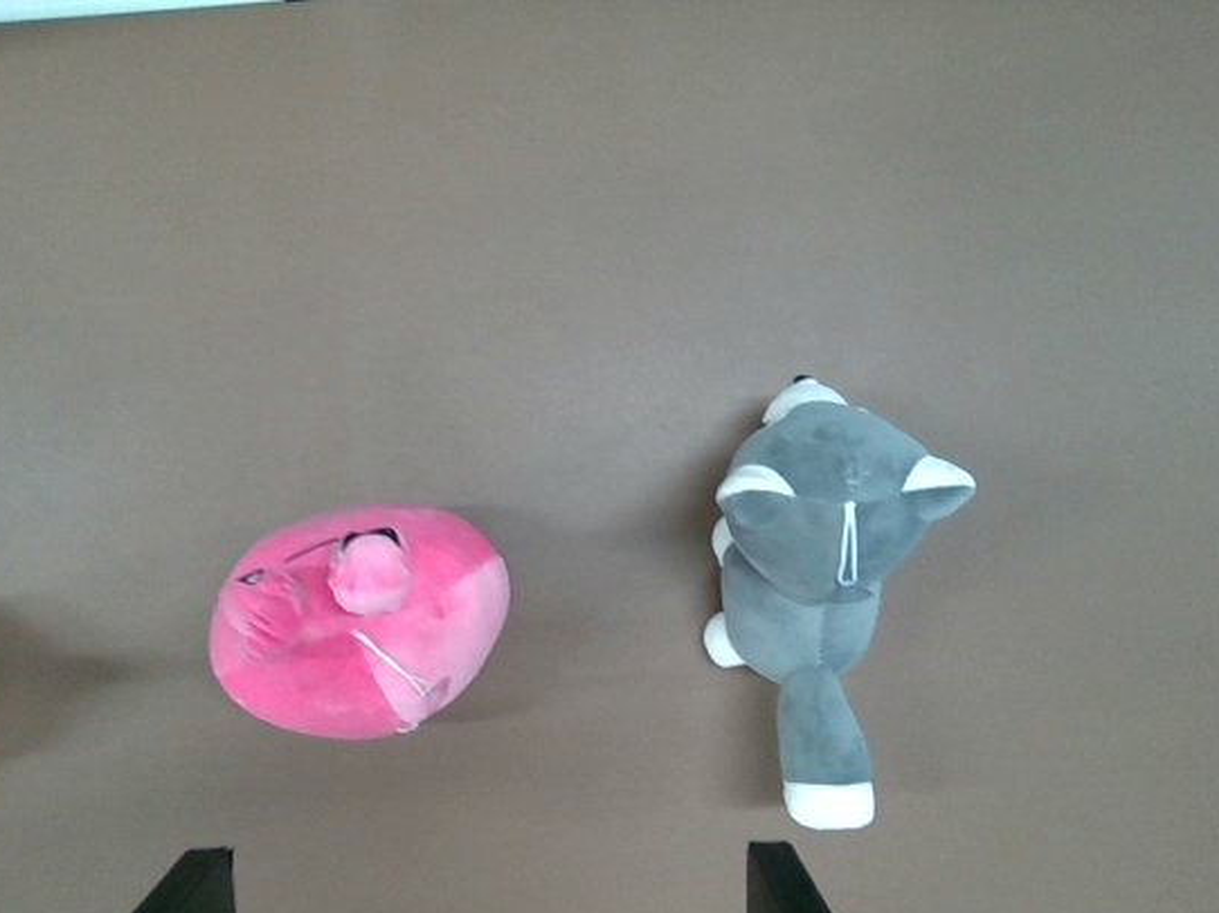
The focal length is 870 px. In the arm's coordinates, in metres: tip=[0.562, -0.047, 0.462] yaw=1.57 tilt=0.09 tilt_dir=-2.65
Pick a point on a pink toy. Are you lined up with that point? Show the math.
Pink toy: pixel (365, 619)
Going straight down, the gripper lands at: (556, 601)
Error right in the image ≈ -0.093 m
Error up in the image ≈ 0.012 m (measured parallel to the ground, though from here the point appears below the landing spot)
Image right, in the arm's axes = (cos(yaw), sin(yaw)) = (cos(1.57), sin(1.57)) = (0.001, 1.000)
Image up, in the arm's axes = (-sin(yaw), cos(yaw)) = (-1.000, 0.001)
Move = error right * image right + error up * image up = -0.093 * (0.001, 1.000) + 0.012 * (-1.000, 0.001) = (-0.012, -0.093) m
New position = tip + move = (0.562, -0.047) + (-0.012, -0.093) = (0.550, -0.140) m
Distance to move = sqrt((-0.012)^2 + (-0.093)^2) = 0.094 m
Lined up (within 0.02 m)? 0.094 >= 0.02, so no
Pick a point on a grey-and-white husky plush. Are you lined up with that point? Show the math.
Grey-and-white husky plush: pixel (815, 574)
Going straight down, the gripper lands at: (556, 601)
Error right in the image ≈ 0.151 m
Error up in the image ≈ 0.028 m
Image right, in the arm's axes = (cos(yaw), sin(yaw)) = (cos(1.57), sin(1.57)) = (0.001, 1.000)
Image up, in the arm's axes = (-sin(yaw), cos(yaw)) = (-1.000, 0.001)
Move = error right * image right + error up * image up = 0.151 * (0.001, 1.000) + 0.028 * (-1.000, 0.001) = (-0.028, 0.151) m
New position = tip + move = (0.562, -0.047) + (-0.028, 0.151) = (0.534, 0.104) m
Distance to move = sqrt((-0.028)^2 + 0.151^2) = 0.154 m
Lined up (within 0.02 m)? 0.154 >= 0.02, so no
